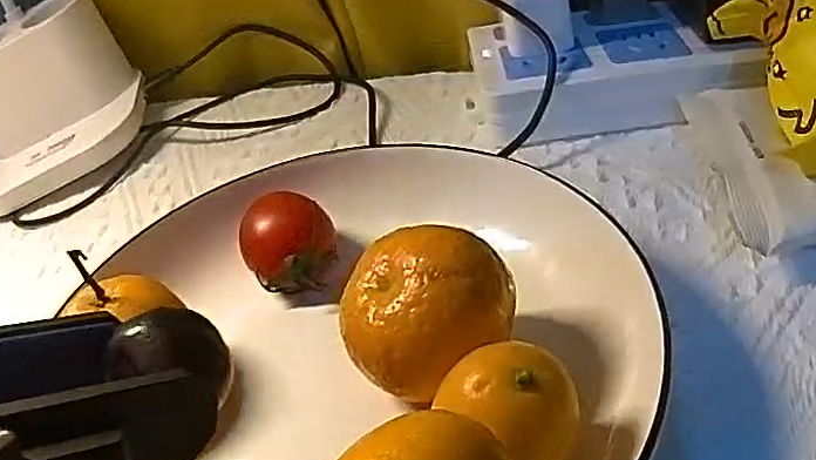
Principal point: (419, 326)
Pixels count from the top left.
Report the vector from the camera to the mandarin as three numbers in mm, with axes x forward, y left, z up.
(164, -2, -1)
